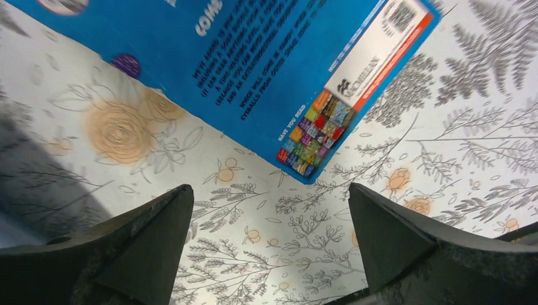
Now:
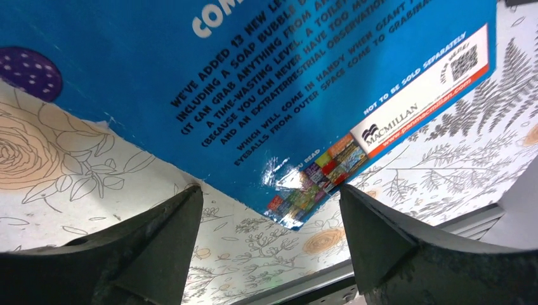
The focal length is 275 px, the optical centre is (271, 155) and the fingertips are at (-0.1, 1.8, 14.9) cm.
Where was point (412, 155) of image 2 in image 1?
[429, 123]
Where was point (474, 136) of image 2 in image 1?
[501, 96]
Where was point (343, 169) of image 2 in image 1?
[335, 123]
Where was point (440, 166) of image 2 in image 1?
[476, 136]
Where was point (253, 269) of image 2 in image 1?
[307, 264]
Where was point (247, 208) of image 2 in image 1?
[279, 183]
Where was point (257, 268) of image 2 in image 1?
[310, 264]
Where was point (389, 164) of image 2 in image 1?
[406, 135]
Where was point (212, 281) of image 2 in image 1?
[270, 275]
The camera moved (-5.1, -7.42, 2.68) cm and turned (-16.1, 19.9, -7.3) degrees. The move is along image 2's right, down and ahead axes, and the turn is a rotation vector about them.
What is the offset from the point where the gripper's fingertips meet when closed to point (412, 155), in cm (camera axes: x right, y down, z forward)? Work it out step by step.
Same point in image 1: (429, 123)
Lens distortion: small
Corrected for the turn = (429, 123) rotated by (16.1, -19.9, 7.3) degrees = (332, 63)
Shift in y = 63 - 155 = -92 px
Pixels from centre = 63 - 155 = -92 px
Depth = (focal length * move down - pixels from centre * move ahead) / shift = (275 * (-7.42) - (-92) * 2.68) / (-92) = (-2040.5 - (-246.56)) / (-92) = -1793.94 / (-92) = 19.5 cm
Right of the camera = (x - centre x) * depth / focal length = (412 - 271) * 19.5 / 275 = 10.0 cm
Down from the camera = (y - centre y) * depth / focal length = (155 - 155) * 19.5 / 275 = 0.0 cm
Offset = (right, down, depth) - fingertips = (10.0, 0.0, 19.5) - (-0.1, 1.8, 14.9) = (10.1, -1.8, 4.6) cm
Would closing now pinch that exact spot? no
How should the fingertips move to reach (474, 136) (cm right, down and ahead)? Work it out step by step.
Same point in image 1: (501, 96)
Lens distortion: small
Corrected for the turn = (501, 96) rotated by (16.1, -19.9, 7.3) degrees = (391, 50)
Shift in y = 50 - 136 = -86 px
Pixels from centre = 50 - 155 = -105 px
Depth = (focal length * move down - pixels from centre * move ahead) / shift = (275 * (-7.42) - (-105) * 2.68) / (-86) = (-2040.5 - (-281.4)) / (-86) = -1759.1 / (-86) = 20.5 cm
Right of the camera ≈ 15.3 cm
Down from the camera ≈ -1.4 cm
Offset = (right, down, depth) - fingertips = (15.3, -1.4, 20.5) - (-0.1, 1.8, 14.9) = (15.4, -3.2, 5.6) cm
Would closing now pinch that exact spot? no
